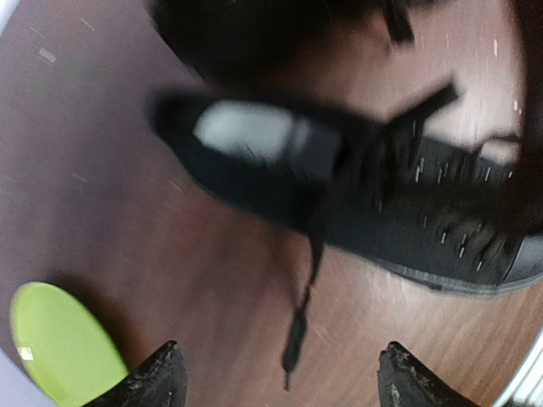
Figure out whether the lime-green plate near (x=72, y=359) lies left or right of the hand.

left

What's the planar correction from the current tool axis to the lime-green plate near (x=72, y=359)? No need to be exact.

8 inches to the left; 5 inches down

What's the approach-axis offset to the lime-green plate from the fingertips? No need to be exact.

2 inches

